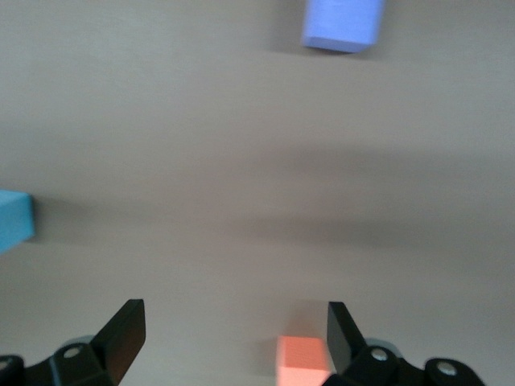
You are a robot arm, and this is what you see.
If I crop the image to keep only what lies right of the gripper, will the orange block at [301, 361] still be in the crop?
yes
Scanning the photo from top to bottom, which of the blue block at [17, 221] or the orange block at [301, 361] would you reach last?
the orange block
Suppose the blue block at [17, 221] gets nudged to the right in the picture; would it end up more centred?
yes
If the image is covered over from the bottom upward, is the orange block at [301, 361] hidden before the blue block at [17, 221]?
yes
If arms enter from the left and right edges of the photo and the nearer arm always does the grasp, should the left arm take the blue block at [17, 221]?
yes
